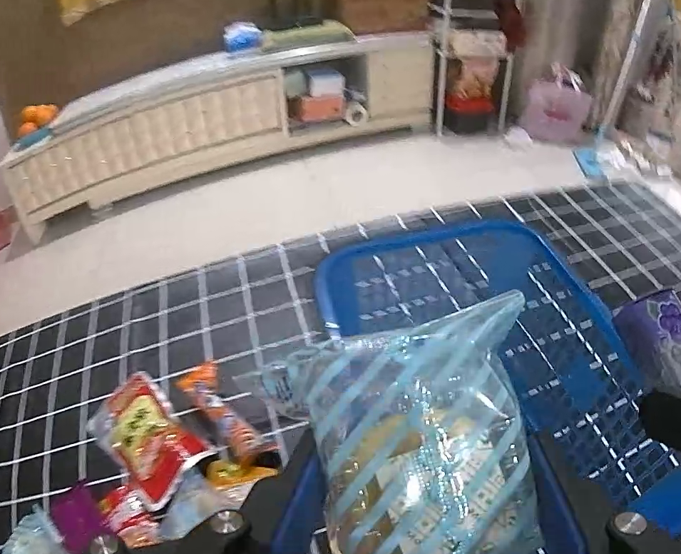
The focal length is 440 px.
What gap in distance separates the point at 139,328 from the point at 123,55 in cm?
157.4

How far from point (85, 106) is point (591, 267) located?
166.8 cm

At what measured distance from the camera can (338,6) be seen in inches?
58.41

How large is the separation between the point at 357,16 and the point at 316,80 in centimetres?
29.4

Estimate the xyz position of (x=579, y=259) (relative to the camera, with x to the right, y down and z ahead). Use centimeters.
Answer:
(28.6, -2.6, 47.3)

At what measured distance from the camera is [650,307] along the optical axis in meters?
0.116

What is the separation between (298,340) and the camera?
424 mm

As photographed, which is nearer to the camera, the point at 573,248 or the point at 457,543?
the point at 457,543

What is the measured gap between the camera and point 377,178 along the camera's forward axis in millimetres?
1495

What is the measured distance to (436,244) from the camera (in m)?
0.322

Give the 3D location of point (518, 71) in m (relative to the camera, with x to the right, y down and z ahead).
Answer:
(0.698, -0.886, 1.591)

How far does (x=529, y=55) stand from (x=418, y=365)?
1.869 meters

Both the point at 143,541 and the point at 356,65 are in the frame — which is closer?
the point at 143,541

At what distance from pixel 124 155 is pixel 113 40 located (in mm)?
539

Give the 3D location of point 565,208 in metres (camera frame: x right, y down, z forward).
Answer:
(0.312, -0.104, 0.556)

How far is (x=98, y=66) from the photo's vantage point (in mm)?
1473

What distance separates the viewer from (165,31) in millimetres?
1481

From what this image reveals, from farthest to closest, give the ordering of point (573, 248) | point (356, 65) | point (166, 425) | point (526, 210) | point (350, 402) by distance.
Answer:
point (356, 65) > point (526, 210) > point (573, 248) > point (166, 425) > point (350, 402)

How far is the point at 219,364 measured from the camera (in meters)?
0.412

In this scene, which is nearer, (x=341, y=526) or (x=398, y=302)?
(x=341, y=526)

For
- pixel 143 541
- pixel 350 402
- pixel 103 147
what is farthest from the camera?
pixel 103 147

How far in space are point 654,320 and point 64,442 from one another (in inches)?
18.97

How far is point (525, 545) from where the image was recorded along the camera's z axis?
91mm
